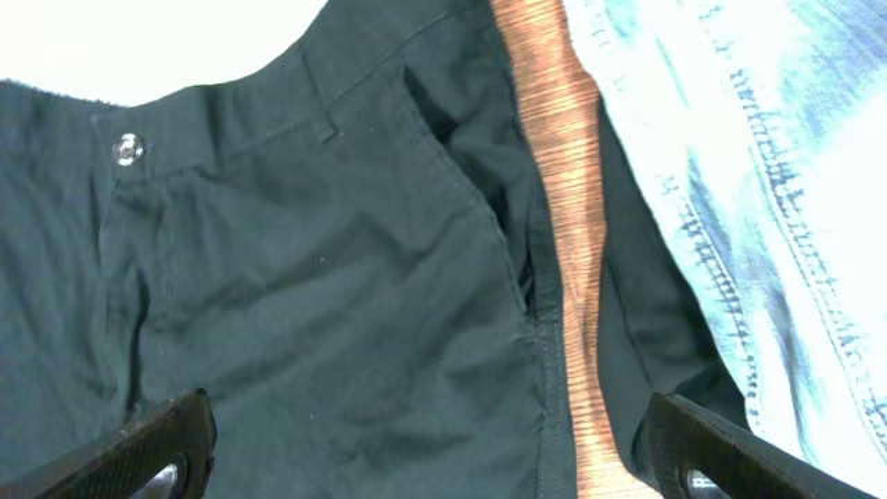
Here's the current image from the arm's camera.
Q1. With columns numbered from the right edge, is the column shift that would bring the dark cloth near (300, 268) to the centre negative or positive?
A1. negative

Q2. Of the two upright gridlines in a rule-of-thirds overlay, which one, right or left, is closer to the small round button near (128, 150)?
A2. left

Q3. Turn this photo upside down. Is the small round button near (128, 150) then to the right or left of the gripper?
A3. right

